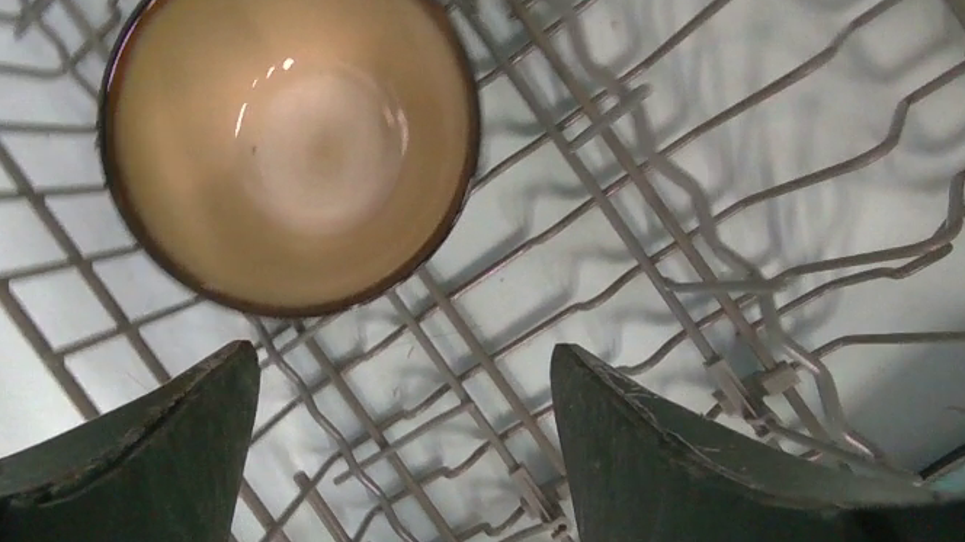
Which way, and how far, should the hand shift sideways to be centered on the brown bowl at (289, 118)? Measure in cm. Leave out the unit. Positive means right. -4.2
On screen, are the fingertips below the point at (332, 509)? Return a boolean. false
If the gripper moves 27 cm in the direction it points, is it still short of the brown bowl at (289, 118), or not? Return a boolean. false
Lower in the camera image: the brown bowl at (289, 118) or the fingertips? the fingertips
